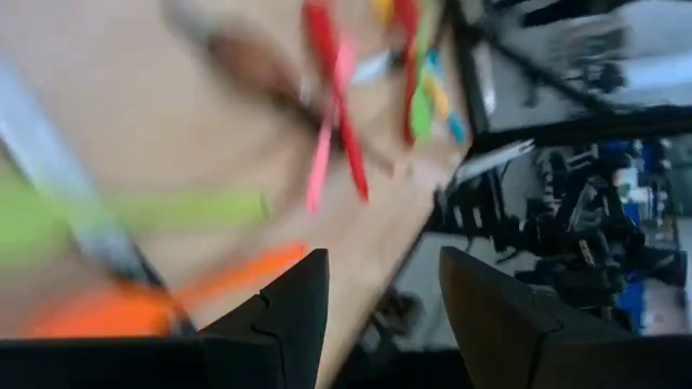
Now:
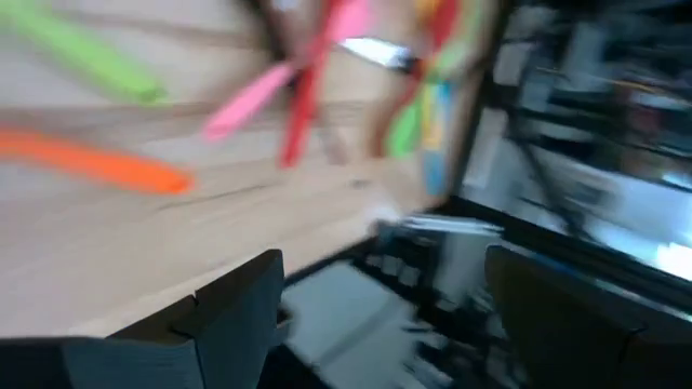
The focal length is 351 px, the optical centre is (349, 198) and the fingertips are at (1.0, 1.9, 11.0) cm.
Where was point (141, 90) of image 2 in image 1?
[258, 210]
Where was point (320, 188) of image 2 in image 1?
[386, 192]
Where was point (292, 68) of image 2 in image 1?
[330, 129]
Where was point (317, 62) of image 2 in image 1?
[344, 113]
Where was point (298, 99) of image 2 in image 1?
[345, 146]
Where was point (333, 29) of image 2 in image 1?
[338, 80]
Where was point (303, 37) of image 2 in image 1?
[323, 102]
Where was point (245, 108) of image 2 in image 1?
[319, 178]
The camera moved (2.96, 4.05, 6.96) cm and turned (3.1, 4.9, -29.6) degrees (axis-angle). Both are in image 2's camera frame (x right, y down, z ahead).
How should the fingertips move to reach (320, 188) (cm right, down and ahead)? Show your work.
Same point in image 1: (386, 192)
Lens distortion: small
With the camera's turn undone = (386, 192) rotated by (-3.1, -4.9, 29.6) degrees = (351, 222)
Shift in y = 222 - 188 = 34 px
Pixels from centre = 222 - 198 = 24 px
Depth = (focal length * move down - pixels from centre * move ahead) / shift = (351 * 4.05 - 24 * 6.96) / 34 = (1421.55 - 167.04) / 34 = 1254.51 / 34 = 36.9 cm
Right of the camera = (x - centre x) * depth / focal length = (320 - 349) * 36.9 / 351 = -3.0 cm
Down from the camera = (y - centre y) * depth / focal length = (188 - 198) * 36.9 / 351 = -1.1 cm
From the fingertips = (right, down, depth) - fingertips = (-3.0, -1.1, 36.9) - (1.0, 1.9, 11.0) = (-4.0, -3.0, 25.9) cm
Between the fingers? no
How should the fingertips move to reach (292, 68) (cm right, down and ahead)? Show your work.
Same point in image 1: (330, 129)
Lens distortion: small
With the camera's turn undone = (330, 129) rotated by (-3.1, -4.9, 29.6) degrees = (333, 140)
Shift in y = 140 - 68 = 72 px
Pixels from centre = 140 - 198 = -58 px
Depth = (focal length * move down - pixels from centre * move ahead) / shift = (351 * 4.05 - (-58) * 6.96) / 72 = (1421.55 - (-403.68)) / 72 = 1825.23 / 72 = 25.4 cm
Right of the camera = (x - centre x) * depth / focal length = (292 - 349) * 25.4 / 351 = -4.1 cm
Down from the camera = (y - centre y) * depth / focal length = (68 - 198) * 25.4 / 351 = -9.4 cm
From the fingertips = (right, down, depth) - fingertips = (-4.1, -9.4, 25.4) - (1.0, 1.9, 11.0) = (-5.1, -11.3, 14.4) cm
Between the fingers? no
